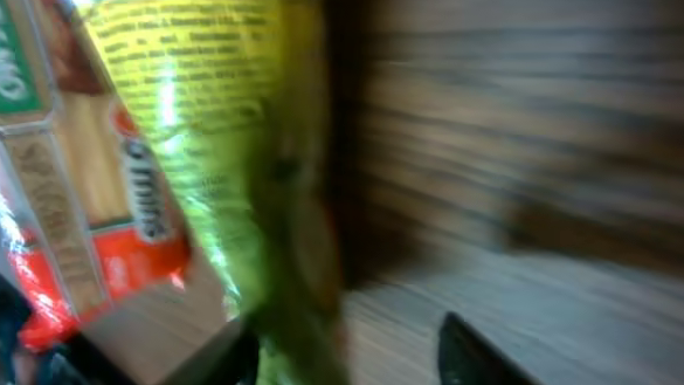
the point at (91,115) camera range ... 5.9 inches.
distant one of the point at (45,82), the point at (621,141) ... The point at (45,82).
relative depth the point at (122,346) wrt the point at (378,162) ... 10.5 inches.
the point at (152,238) depth value ... 7.3 inches.
the point at (387,289) observed depth ... 5.4 inches.
distance between the point at (91,115) and the point at (378,162) ... 4.5 inches.
